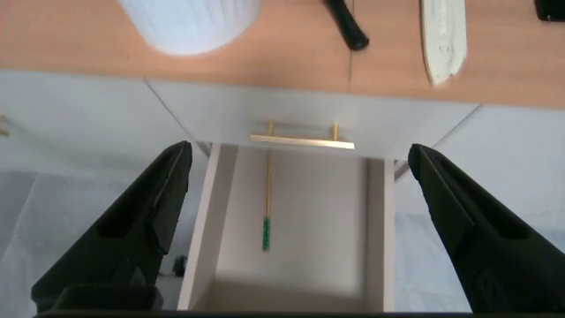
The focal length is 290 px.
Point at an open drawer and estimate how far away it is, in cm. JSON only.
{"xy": [292, 238], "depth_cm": 64.4}
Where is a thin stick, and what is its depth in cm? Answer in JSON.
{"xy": [267, 231], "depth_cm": 64.9}
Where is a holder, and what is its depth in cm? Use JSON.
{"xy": [190, 22], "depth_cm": 26.3}
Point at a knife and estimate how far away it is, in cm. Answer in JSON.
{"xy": [443, 40], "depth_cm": 30.6}
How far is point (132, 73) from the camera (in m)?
0.322
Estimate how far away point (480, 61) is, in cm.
30.6
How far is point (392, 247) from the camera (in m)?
0.508
